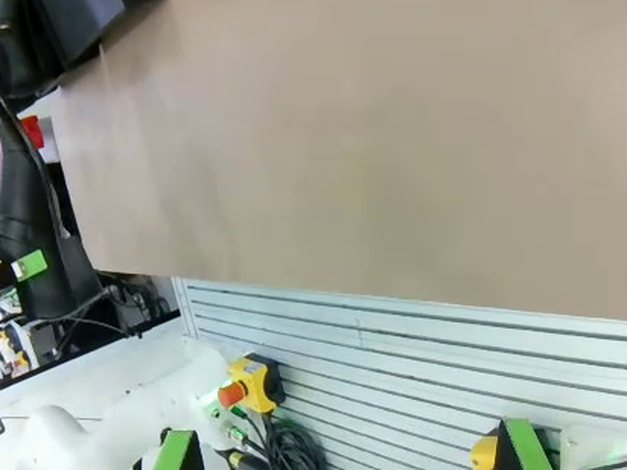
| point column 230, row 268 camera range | 664 millimeters |
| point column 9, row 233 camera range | 560 millimeters |
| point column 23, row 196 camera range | 567 millimeters |
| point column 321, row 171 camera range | 501 millimeters |
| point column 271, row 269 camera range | 603 millimeters |
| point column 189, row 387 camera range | 961 millimeters |
